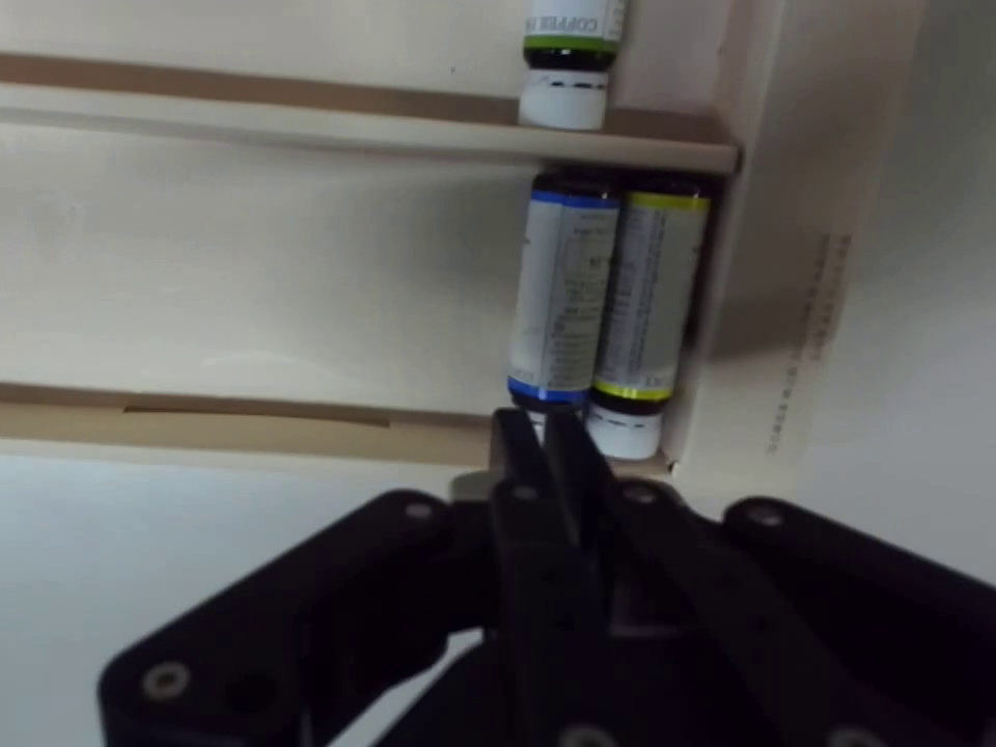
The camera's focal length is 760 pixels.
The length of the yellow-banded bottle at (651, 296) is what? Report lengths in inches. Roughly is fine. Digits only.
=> 3
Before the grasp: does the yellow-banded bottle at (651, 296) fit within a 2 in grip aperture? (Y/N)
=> Y.
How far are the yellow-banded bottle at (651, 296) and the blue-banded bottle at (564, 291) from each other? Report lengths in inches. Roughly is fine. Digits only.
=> 1
